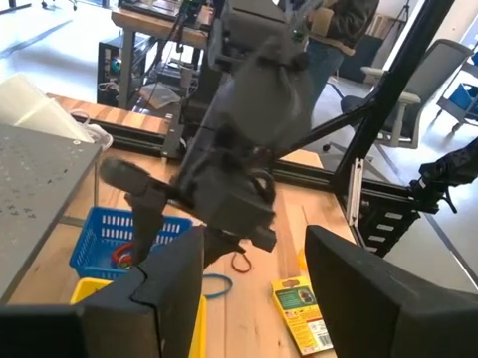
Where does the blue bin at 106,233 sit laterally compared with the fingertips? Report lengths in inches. Left by 7.9 inches.
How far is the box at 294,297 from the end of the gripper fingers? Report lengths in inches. 16.8 inches.
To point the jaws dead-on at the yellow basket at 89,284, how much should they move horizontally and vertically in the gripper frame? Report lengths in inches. Left by 6.9 inches, down by 7.4 inches.
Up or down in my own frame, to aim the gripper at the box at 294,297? Down.
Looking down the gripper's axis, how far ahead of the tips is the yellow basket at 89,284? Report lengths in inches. 8.6 inches.
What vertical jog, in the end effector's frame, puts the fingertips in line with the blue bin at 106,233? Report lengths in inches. Down by 7.4 inches.
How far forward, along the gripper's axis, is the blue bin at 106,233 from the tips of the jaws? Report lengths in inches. 13.5 inches.
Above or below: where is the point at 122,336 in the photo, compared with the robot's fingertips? Below.
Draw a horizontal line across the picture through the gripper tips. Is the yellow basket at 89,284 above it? No.
